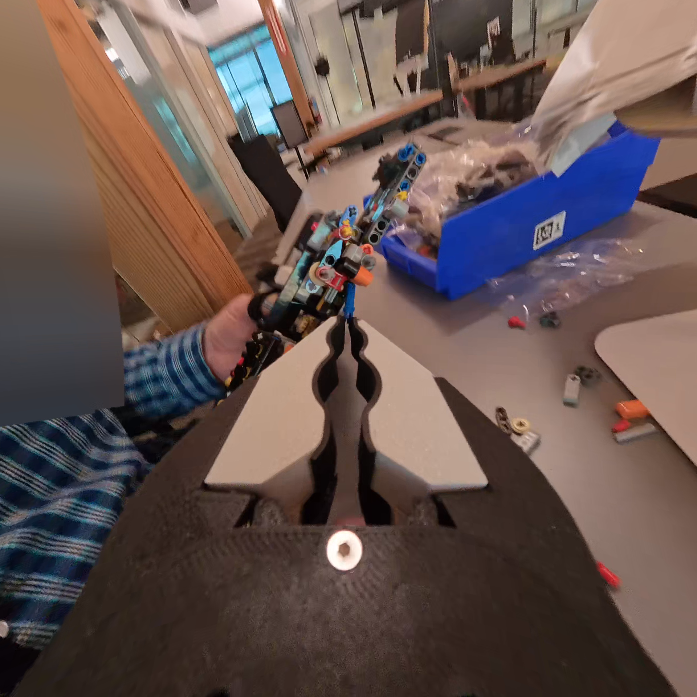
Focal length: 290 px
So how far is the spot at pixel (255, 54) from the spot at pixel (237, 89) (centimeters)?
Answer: Approximately 56.1 cm
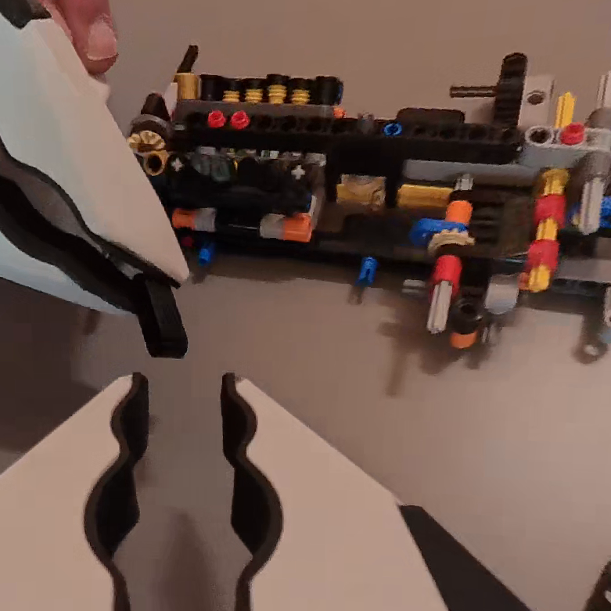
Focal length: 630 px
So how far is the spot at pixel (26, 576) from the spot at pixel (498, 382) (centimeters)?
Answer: Approximately 16.6 cm
